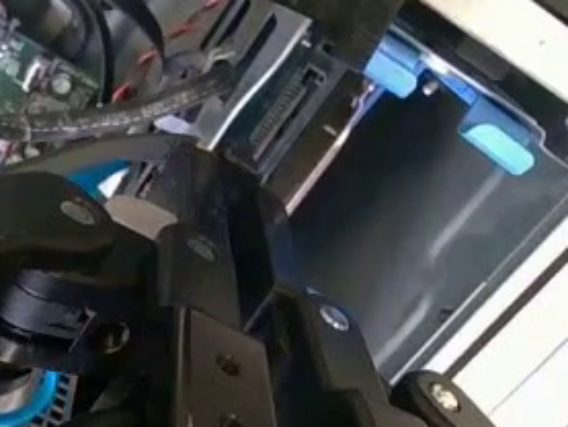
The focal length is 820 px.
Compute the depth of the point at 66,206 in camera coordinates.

Estimated at 4.3 inches.

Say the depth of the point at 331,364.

The depth is 4.5 inches.

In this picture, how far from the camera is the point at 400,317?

It's about 8.6 inches away.

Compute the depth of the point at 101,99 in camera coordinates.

The camera is 11.7 inches from the point at 101,99.

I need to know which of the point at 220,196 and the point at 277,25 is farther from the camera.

The point at 277,25 is further away.

